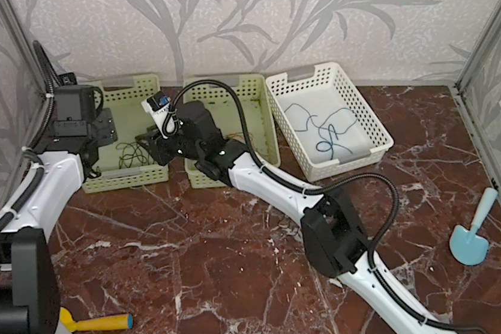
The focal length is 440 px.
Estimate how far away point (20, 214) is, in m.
0.504
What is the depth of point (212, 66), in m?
1.237
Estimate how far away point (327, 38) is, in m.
1.176
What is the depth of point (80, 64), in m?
1.228
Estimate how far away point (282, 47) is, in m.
1.197
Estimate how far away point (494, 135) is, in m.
1.162
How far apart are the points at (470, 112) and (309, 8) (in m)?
0.556
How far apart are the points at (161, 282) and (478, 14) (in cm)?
99.3
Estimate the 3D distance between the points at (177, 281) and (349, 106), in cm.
61.1
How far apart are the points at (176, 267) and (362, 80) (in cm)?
74.0
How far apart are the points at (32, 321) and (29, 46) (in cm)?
85.8
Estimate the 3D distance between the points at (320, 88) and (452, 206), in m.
0.435
